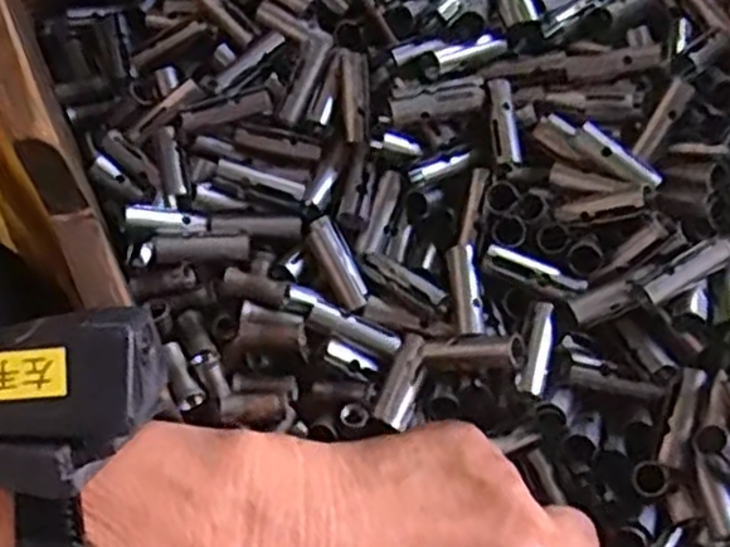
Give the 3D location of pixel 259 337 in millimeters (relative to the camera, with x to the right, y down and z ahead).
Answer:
(-40, 25, 333)

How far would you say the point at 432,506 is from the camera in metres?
0.263

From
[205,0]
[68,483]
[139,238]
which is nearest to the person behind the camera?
[68,483]

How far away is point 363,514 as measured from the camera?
25.8cm

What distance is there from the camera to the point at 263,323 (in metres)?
0.333

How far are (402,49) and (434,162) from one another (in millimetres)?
50

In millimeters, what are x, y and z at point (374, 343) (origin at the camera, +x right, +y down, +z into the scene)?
(4, 27, 337)

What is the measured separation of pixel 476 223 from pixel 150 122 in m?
0.144

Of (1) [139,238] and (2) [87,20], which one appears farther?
(2) [87,20]

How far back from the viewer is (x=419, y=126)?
1.146ft

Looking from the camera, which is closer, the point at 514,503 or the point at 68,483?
the point at 68,483

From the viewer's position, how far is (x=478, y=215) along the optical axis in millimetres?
347

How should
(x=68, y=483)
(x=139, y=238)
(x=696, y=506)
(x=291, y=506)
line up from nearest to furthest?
(x=68, y=483)
(x=291, y=506)
(x=696, y=506)
(x=139, y=238)

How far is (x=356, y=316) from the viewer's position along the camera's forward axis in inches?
13.32

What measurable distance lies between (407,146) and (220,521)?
0.170 meters

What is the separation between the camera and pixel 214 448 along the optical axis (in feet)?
0.867

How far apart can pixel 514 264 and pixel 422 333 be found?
0.145 ft

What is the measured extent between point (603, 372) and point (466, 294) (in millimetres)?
58

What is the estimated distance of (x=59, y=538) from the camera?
9.48 inches

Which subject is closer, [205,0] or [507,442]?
[507,442]

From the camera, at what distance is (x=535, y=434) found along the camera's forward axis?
33.0 cm

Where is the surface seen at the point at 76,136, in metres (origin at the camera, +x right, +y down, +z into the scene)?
(-0.134, -0.064, 0.398)

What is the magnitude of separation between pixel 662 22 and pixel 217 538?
283mm
